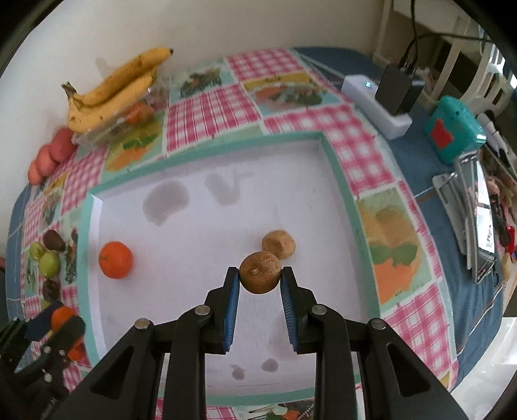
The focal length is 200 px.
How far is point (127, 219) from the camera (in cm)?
19.6
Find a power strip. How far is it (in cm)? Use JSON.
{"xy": [359, 88], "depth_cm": 20.7}
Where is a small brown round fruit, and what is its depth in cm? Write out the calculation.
Pixel: (277, 242)
Edges: (265, 235), (294, 251)
Span in pixels = sqrt((294 - 265)^2 + (251 - 235)^2) = 33 px
Actual span: about 2.6 cm
Depth = focal length * actual span / span in pixels = 200 * 2.6 / 33 = 15.8 cm
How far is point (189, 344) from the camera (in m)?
0.06
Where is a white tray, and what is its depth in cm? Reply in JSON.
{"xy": [228, 193], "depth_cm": 19.3}
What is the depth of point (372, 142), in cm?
19.8
